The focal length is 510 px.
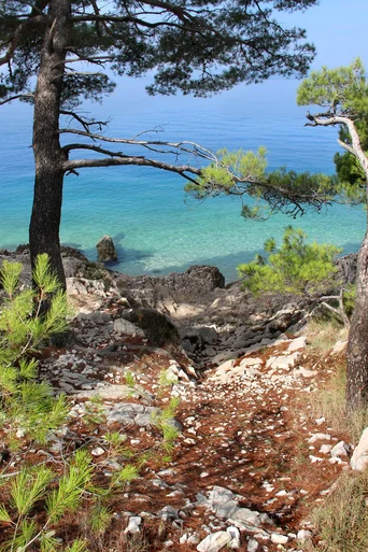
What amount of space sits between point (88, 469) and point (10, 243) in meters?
24.1

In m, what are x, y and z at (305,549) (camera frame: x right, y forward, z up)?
(0.88, 3.66, -1.97)

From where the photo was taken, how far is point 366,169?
578 cm

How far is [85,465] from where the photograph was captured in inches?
110

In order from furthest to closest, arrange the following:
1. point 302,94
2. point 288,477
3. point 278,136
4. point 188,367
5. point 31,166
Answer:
point 278,136
point 31,166
point 188,367
point 302,94
point 288,477

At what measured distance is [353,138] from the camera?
6.16 meters

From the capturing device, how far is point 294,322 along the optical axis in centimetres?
1220

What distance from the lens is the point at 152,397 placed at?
6.83 metres

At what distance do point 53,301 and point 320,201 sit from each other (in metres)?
5.66

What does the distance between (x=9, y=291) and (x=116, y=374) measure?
4.44 metres

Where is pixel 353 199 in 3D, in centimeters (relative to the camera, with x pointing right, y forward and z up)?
(265, 782, 119)

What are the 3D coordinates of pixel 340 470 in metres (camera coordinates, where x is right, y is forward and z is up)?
(1.47, 4.76, -1.83)

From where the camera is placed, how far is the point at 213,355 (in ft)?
36.1

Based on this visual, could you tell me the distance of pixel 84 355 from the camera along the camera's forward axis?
26.2 ft

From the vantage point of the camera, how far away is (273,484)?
4.69 metres

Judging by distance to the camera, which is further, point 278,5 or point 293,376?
point 278,5

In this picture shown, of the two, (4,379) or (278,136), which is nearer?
(4,379)

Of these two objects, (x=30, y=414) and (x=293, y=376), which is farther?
(x=293, y=376)

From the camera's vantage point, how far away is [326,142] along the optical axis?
49.6 meters

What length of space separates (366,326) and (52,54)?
597 cm

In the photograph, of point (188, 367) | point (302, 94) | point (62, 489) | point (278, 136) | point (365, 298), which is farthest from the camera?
point (278, 136)

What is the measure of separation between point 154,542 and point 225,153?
200 inches

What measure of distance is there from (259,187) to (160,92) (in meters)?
3.69
